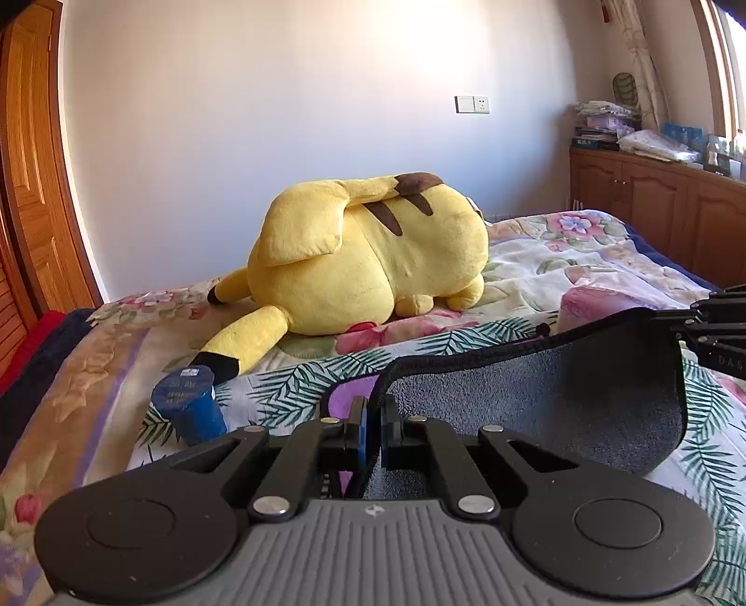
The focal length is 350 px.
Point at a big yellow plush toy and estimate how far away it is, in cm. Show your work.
Pixel: (369, 252)
Opposite edges: (312, 181), (354, 326)
Span in pixels = √((354 − 312)² + (326 − 181)²) = 151 px
Real span ≈ 22.3 cm
Depth = focal length × real span ÷ span in pixels = 350 × 22.3 ÷ 151 = 51.7 cm
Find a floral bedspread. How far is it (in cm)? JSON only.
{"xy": [583, 261], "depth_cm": 66.5}
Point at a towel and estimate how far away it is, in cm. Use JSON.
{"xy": [560, 401], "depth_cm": 17.7}
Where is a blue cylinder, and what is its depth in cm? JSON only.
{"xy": [189, 403], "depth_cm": 27.7}
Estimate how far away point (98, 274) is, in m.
1.30
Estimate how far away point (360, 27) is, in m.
1.09
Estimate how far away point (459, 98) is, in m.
1.32
